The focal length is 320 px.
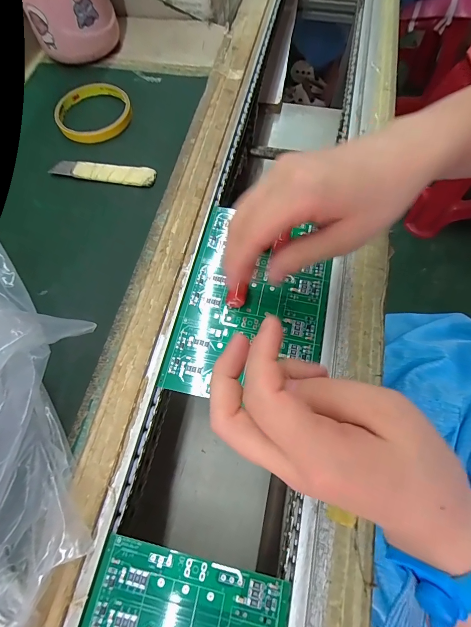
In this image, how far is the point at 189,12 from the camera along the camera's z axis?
0.426 meters

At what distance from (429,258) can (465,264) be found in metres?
0.114

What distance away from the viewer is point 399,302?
112.2cm

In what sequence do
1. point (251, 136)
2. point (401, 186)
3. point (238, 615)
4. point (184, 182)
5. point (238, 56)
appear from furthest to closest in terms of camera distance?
1. point (251, 136)
2. point (238, 56)
3. point (184, 182)
4. point (238, 615)
5. point (401, 186)

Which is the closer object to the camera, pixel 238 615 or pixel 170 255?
pixel 238 615

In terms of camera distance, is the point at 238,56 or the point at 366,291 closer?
the point at 366,291

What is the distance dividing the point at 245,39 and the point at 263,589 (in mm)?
570

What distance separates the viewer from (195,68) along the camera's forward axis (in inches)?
15.65

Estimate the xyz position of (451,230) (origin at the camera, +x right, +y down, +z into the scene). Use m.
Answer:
(0.703, -0.269, 1.048)

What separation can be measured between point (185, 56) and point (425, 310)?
1.060m

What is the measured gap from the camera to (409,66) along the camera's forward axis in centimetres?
131.9

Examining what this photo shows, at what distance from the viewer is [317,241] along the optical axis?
19.3 centimetres

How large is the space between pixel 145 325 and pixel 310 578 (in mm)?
210

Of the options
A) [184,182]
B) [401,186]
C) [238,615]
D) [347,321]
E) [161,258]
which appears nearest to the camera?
[401,186]

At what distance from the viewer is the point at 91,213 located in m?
0.325

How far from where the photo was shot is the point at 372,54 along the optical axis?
1.290ft

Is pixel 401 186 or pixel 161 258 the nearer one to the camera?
pixel 401 186

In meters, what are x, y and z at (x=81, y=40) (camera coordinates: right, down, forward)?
(-0.181, -0.320, 0.377)

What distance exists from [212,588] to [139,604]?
4.7cm

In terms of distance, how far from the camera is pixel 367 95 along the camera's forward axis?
37.5cm

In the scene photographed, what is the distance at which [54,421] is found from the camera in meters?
0.233

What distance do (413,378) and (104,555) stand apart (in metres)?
0.341

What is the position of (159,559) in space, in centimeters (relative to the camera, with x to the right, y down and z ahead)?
(-5.0, 16.4, 21.5)
